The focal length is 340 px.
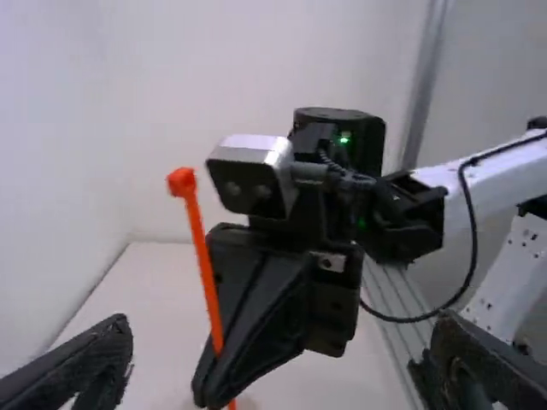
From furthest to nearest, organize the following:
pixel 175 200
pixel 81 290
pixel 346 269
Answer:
pixel 175 200, pixel 81 290, pixel 346 269

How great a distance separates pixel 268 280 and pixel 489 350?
4.77 inches

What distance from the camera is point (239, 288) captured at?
0.177m

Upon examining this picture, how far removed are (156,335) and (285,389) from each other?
28.7 centimetres

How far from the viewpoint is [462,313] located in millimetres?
476

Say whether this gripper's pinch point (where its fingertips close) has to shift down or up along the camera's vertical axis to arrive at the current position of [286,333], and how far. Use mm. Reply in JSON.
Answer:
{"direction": "down", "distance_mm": 35}

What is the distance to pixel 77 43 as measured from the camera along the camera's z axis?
718 millimetres

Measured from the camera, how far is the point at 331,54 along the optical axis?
82.9cm

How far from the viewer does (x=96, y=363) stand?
7.6cm

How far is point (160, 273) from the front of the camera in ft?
2.898

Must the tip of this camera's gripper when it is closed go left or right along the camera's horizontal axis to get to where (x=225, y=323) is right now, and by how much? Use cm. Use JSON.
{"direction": "left", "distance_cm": 2.7}

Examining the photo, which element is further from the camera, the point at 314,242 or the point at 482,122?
the point at 482,122

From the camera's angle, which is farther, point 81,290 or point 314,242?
point 81,290

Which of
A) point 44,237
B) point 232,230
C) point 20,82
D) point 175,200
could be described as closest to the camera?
point 232,230

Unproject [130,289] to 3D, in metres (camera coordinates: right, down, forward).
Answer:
(-0.369, 0.198, 0.814)

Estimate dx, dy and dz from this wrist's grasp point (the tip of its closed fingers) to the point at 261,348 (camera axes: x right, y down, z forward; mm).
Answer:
(-10, 36, 71)

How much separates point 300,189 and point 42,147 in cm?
64.1

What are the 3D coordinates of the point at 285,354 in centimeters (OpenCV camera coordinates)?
(0.2, 8.1, 18.6)

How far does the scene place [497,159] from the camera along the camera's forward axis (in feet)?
1.116

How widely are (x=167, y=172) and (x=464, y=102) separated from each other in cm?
79.9

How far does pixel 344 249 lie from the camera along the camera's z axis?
199 millimetres

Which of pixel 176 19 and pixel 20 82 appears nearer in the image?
pixel 20 82

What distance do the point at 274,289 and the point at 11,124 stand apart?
0.606 meters

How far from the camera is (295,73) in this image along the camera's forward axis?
84.4 cm

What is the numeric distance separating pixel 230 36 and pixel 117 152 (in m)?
0.428

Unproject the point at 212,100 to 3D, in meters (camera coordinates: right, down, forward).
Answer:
(-0.177, -0.280, 0.862)

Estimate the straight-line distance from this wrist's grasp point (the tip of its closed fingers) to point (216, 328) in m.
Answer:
0.066
